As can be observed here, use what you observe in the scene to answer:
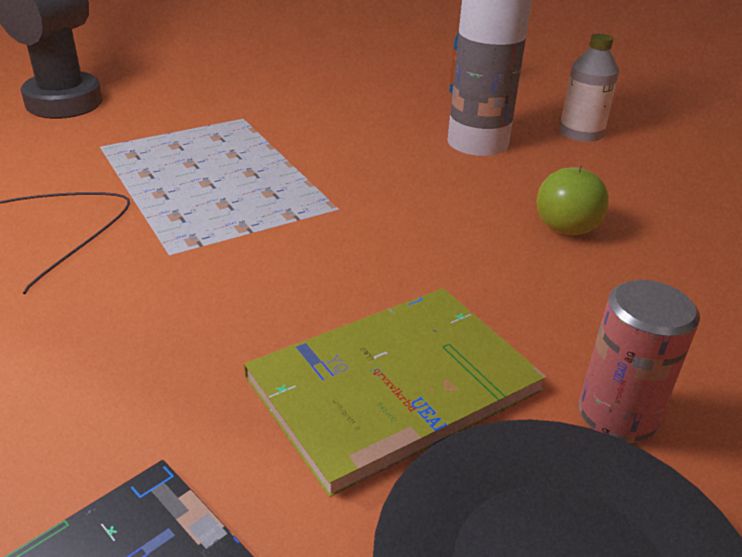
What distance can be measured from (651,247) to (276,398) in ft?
1.584

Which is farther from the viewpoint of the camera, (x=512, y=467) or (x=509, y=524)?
(x=512, y=467)

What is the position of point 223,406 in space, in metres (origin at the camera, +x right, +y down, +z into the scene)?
(-0.124, 0.107, 0.605)

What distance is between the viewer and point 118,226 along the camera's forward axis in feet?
2.701

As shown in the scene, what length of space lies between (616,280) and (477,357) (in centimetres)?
22.4

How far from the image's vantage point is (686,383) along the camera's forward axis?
64.6 cm

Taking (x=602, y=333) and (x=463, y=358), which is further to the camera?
(x=463, y=358)

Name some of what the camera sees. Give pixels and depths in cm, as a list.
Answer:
- bottle [590, 91]: 100.7 cm

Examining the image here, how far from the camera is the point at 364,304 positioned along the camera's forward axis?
0.722 m

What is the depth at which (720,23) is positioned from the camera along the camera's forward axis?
1558 mm

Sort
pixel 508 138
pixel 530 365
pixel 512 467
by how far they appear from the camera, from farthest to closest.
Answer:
pixel 508 138
pixel 530 365
pixel 512 467

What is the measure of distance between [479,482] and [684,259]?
419 mm

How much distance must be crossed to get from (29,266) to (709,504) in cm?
67.0

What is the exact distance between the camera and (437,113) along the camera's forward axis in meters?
1.115

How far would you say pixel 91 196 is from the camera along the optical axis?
2.876 ft

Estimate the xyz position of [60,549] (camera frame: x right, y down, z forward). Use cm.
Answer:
(-20.8, 18.1, 48.2)

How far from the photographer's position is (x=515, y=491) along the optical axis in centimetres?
54.0

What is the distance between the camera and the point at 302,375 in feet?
2.013
